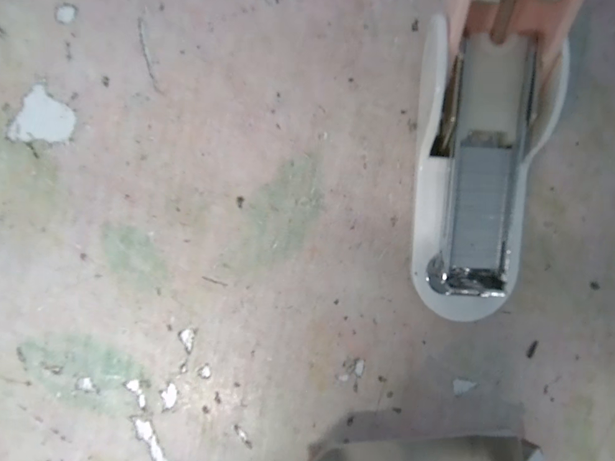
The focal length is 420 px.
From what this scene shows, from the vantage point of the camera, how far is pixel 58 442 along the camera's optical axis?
0.410ft

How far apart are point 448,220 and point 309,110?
46 millimetres

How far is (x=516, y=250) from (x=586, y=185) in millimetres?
27

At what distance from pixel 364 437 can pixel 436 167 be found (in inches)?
2.85

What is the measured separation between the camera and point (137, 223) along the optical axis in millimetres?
119

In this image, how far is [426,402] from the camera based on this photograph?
11.1cm

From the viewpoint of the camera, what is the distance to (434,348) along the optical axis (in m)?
0.111

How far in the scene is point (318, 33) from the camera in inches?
4.38

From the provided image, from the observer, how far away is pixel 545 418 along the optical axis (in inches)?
4.22

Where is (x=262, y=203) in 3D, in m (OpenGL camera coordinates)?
(-0.011, 0.006, -0.115)

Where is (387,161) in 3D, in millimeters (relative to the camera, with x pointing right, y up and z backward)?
(22, 16, -110)

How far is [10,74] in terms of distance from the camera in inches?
4.79

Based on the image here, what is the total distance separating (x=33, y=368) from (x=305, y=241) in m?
0.081

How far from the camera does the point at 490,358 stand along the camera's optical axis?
10.9 cm
